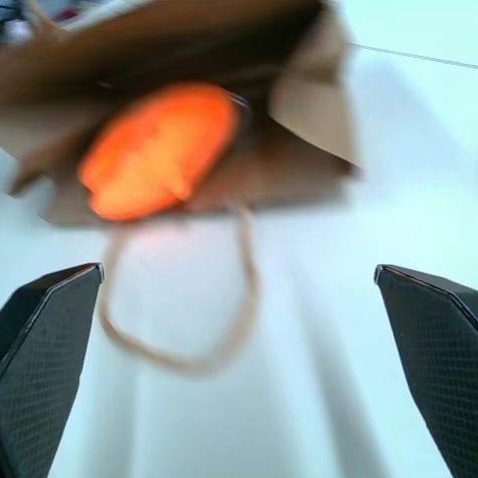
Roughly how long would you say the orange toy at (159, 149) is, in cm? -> around 11.2 cm
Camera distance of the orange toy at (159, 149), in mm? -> I'd estimate 231 mm.
